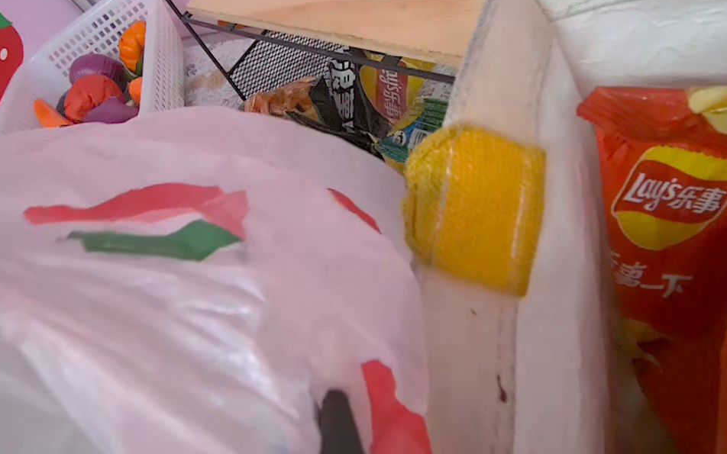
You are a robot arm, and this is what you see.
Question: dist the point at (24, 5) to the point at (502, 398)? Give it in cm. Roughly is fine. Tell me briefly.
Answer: It comes to 83 centimetres.

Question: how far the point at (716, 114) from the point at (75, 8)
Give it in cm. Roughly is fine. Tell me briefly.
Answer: Approximately 85 centimetres.

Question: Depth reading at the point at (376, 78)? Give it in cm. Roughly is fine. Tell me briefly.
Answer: 38 centimetres from the camera.

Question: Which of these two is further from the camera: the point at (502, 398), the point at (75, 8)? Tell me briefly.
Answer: The point at (75, 8) is the more distant one.

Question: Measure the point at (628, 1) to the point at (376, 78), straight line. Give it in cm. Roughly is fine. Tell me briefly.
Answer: Estimated: 25 centimetres.

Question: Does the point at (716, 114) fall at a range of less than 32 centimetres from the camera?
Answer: yep

